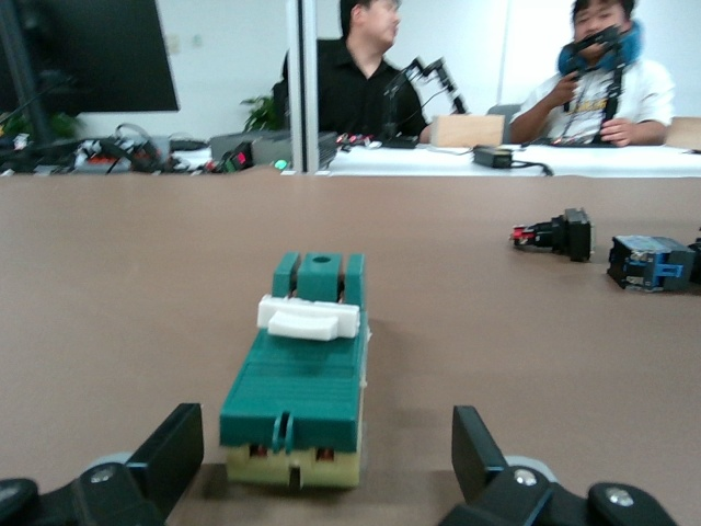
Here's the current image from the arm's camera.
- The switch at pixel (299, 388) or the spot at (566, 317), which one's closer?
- the switch at pixel (299, 388)
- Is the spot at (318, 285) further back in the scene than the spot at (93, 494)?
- yes
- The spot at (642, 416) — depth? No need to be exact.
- 171 millimeters
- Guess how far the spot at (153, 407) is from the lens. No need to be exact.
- 175 millimeters
